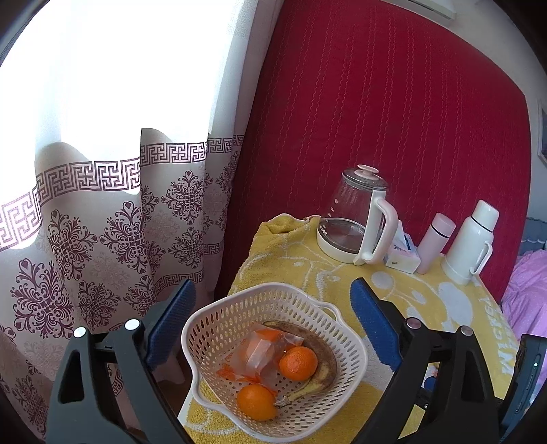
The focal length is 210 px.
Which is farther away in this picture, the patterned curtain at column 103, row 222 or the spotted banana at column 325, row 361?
The patterned curtain

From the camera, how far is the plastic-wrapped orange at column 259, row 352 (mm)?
188 mm

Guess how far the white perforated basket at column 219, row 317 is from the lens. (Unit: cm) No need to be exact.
22 cm

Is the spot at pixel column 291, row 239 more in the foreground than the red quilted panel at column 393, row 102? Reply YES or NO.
YES

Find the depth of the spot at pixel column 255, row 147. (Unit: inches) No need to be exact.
34 in

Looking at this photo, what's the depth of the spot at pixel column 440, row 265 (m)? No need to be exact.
0.49 m

